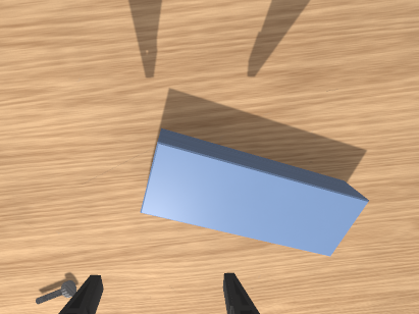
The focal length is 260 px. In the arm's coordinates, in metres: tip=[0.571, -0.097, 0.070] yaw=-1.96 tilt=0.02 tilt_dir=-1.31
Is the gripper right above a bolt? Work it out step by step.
Bolt: at (65, 290)
Spot straight below the gripper: (169, 205)
Error right in the image ≈ -0.095 m
Error up in the image ≈ -0.095 m
Image right, in the arm's axes = (cos(yaw), sin(yaw)) = (cos(-1.96), sin(-1.96)) = (-0.379, -0.925)
Image up, in the arm's axes = (-sin(yaw), cos(yaw)) = (0.925, -0.379)
Move = error right * image right + error up * image up = -0.095 * (-0.379, -0.925) + (-0.095) * (0.925, -0.379) = (-0.052, 0.124) m
Target = tip + move = (0.571, -0.097) + (-0.052, 0.124) = (0.519, 0.027) m
Distance to move = sqrt((-0.052)^2 + 0.124^2) = 0.134 m
Lined up (within 0.02 m)? 0.134 >= 0.02, so no
